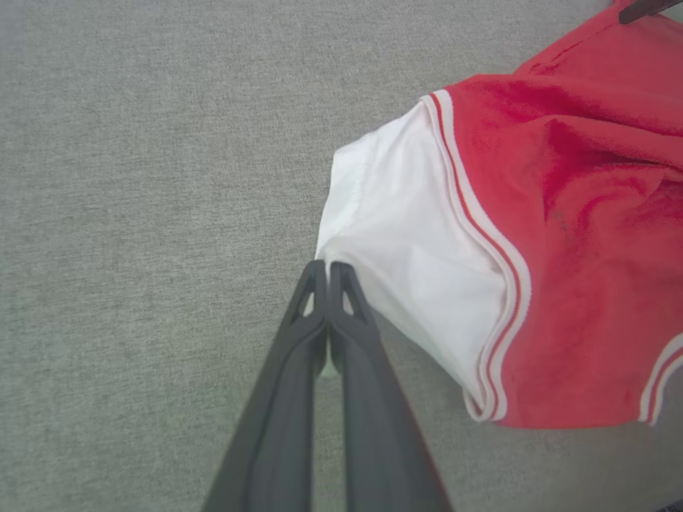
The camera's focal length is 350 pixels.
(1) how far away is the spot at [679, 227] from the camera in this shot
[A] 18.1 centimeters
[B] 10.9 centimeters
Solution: [A]
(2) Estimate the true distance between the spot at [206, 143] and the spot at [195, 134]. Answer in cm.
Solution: 0.8 centimeters
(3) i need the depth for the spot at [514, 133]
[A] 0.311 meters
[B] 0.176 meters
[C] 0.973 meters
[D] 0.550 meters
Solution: [B]
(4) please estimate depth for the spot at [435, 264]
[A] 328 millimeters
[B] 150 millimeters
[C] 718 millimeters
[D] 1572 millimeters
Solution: [B]
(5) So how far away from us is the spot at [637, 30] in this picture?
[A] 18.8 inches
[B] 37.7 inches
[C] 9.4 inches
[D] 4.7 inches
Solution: [C]
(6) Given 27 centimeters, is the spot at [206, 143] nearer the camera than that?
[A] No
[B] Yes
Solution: [B]
